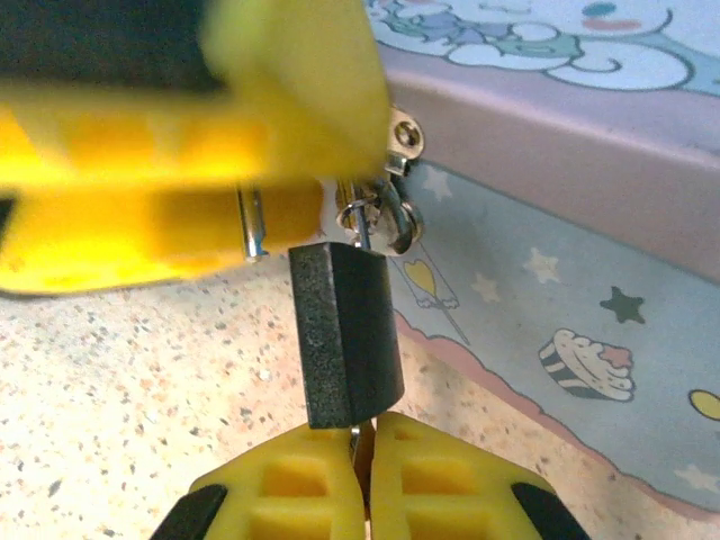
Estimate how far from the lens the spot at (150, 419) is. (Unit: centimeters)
About 15.0 cm.

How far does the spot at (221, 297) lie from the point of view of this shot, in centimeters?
Approximately 17.7 cm.

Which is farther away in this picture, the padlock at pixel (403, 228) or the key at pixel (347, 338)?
The padlock is further.

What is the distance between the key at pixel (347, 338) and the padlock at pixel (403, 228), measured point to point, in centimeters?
approx 3.3 cm

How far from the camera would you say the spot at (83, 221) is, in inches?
I'd say 3.3 in.

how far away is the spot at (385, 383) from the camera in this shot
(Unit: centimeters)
Somewhere near 7.6 cm.

